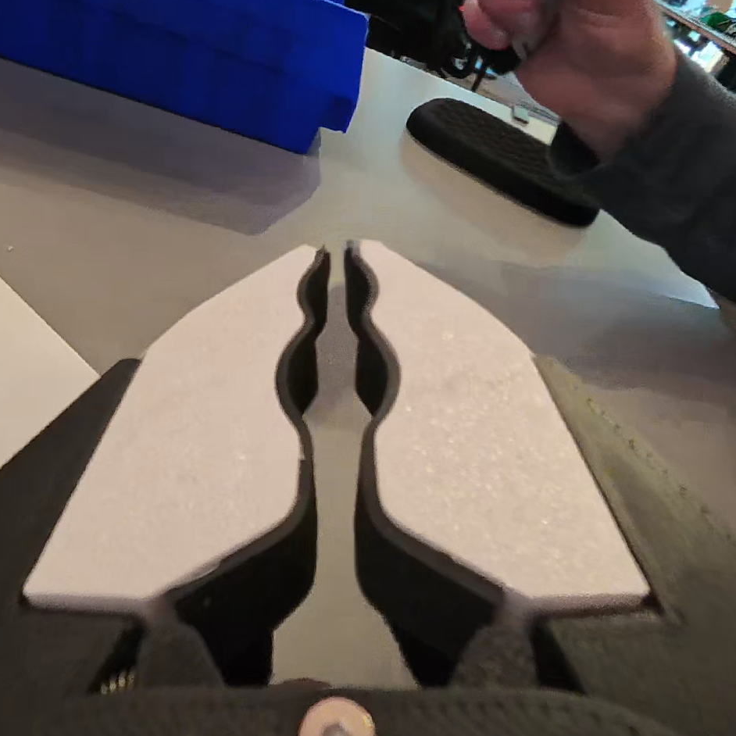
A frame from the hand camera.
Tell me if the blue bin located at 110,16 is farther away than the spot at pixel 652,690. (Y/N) Y.
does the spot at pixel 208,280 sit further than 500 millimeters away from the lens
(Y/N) N.
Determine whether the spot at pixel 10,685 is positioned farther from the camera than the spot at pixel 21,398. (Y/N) N.
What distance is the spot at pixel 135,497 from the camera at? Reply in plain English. The distance from the camera to the spot at pixel 135,497 is 74 millimeters.
